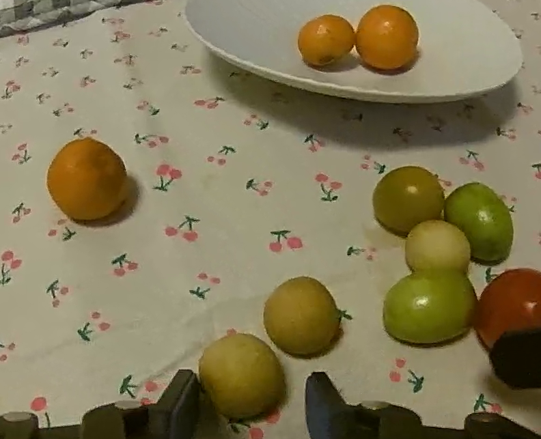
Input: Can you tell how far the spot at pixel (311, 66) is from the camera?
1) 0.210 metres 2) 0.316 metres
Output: 2
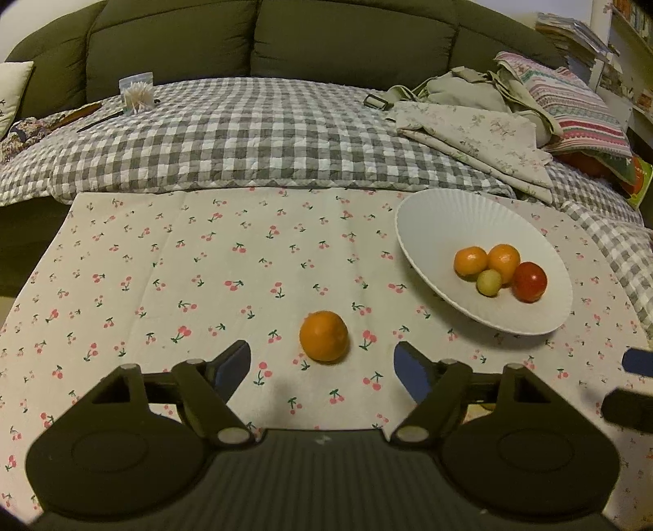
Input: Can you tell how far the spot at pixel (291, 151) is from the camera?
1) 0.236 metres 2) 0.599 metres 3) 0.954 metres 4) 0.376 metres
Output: 4
